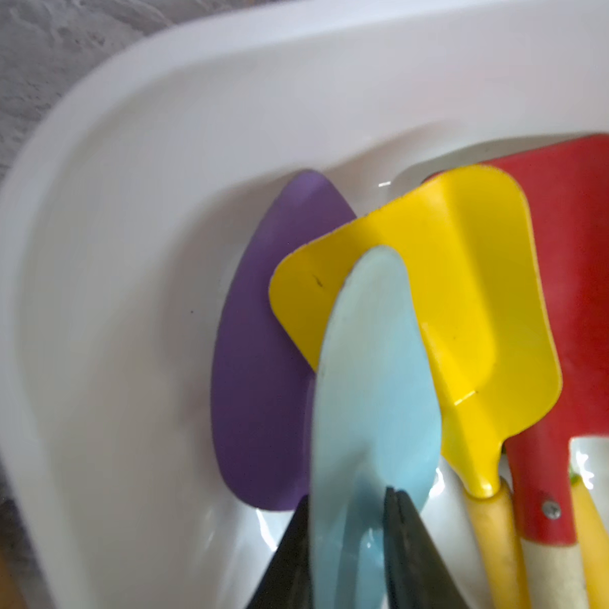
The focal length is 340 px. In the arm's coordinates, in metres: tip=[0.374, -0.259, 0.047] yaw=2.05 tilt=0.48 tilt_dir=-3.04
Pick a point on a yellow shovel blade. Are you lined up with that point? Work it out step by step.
Yellow shovel blade: at (455, 227)
Where the gripper would land: (354, 504)
Gap right in the picture ≈ 0.031 m
Gap up in the picture ≈ 0.073 m
Picture right, in the arm's axes = (cos(yaw), sin(yaw)) = (cos(2.05), sin(2.05)) = (-0.461, 0.887)
Picture up, in the arm's axes = (-sin(yaw), cos(yaw)) = (-0.887, -0.461)
Move = gap right × picture right + gap up × picture up = 0.031 × (-0.461, 0.887) + 0.073 × (-0.887, -0.461) = (-0.079, -0.006) m
Target = tip + move = (0.374, -0.259) + (-0.079, -0.006) = (0.295, -0.265) m
Distance to move = √((-0.079)² + (-0.006)²) = 0.079 m
Lined up (within 0.02 m)? 0.079 ≥ 0.02, so no
